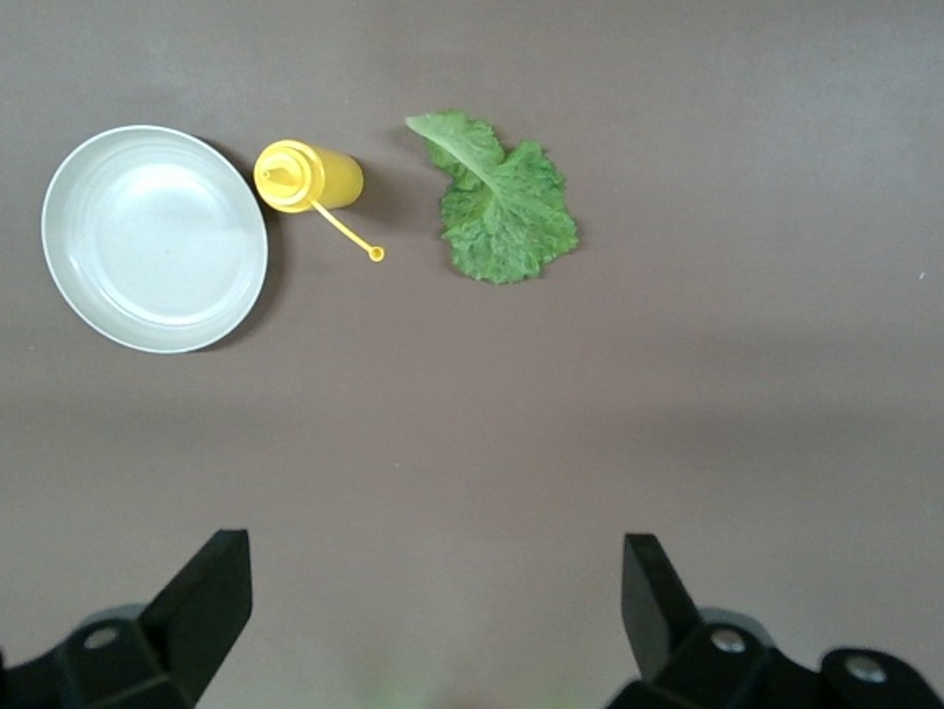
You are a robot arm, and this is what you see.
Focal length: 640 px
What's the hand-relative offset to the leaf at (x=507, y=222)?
Right by 3.4 cm, then up by 9.5 cm, then forward by 39.5 cm
